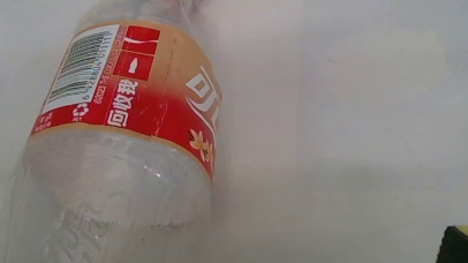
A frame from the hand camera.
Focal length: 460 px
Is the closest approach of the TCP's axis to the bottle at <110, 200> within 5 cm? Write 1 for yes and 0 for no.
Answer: 1
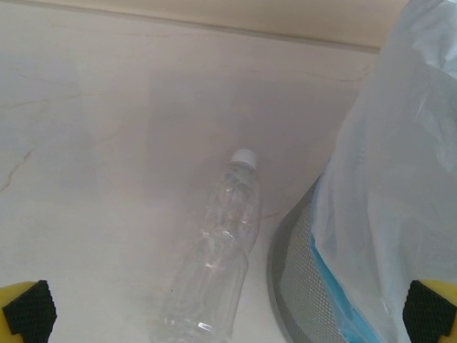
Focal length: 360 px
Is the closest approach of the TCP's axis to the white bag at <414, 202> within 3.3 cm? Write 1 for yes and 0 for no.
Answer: 0
